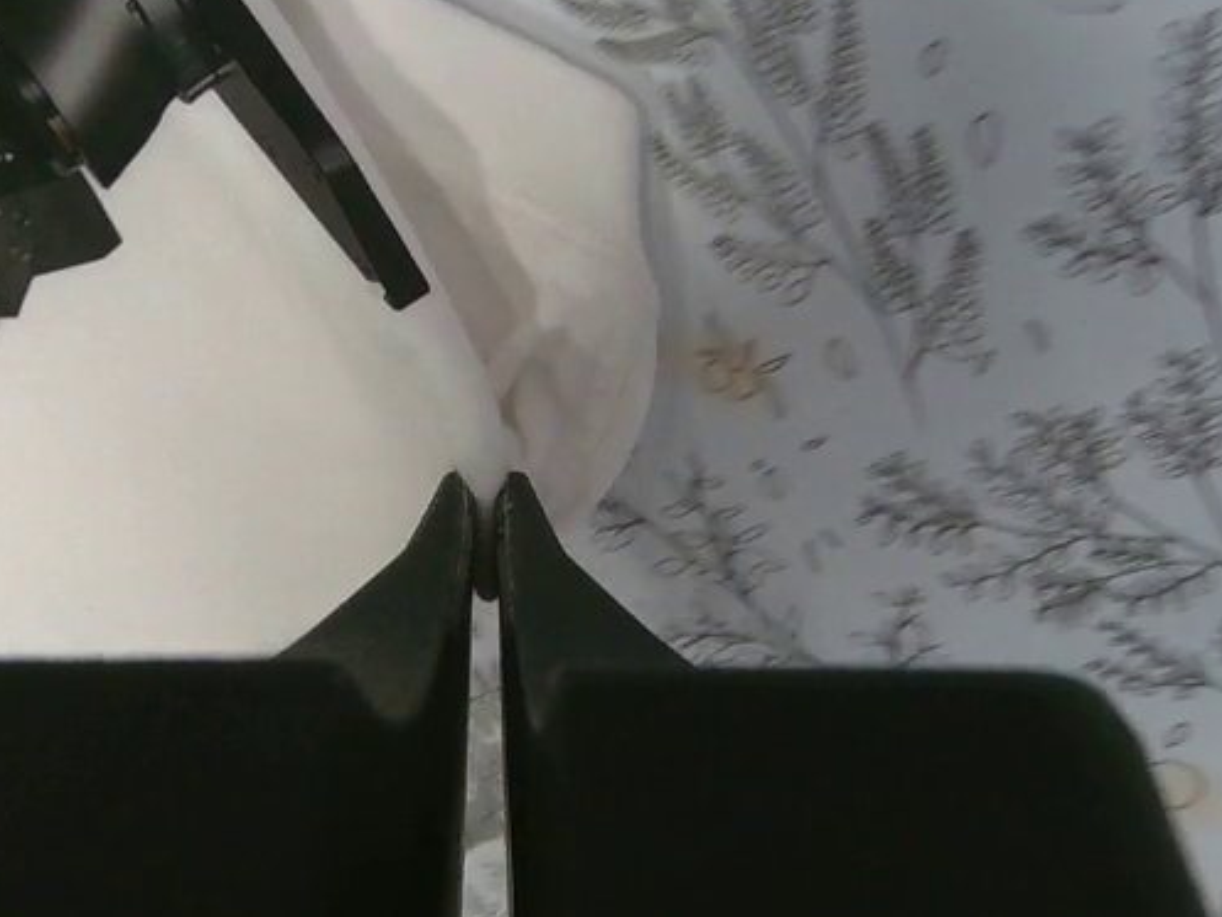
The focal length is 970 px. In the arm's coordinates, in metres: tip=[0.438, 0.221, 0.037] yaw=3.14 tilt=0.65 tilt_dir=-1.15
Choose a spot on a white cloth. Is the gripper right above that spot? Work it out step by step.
White cloth: at (205, 433)
Where the gripper would land: (517, 458)
Offset right in the image ≈ -0.061 m
Offset up in the image ≈ -0.003 m
Image right, in the arm's axes = (cos(yaw), sin(yaw)) = (cos(3.14), sin(3.14)) = (-1.000, 0.002)
Image up, in the arm's axes = (-sin(yaw), cos(yaw)) = (-0.002, -1.000)
Move = offset right × image right + offset up × image up = -0.061 × (-1.000, 0.002) + (-0.003) × (-0.002, -1.000) = (0.061, 0.003) m
New position = tip + move = (0.438, 0.221) + (0.061, 0.003) = (0.499, 0.224) m
Length of the move = √(0.061² + 0.003²) = 0.061 m
Lined up (within 0.02 m)? 0.061 ≥ 0.02, so no
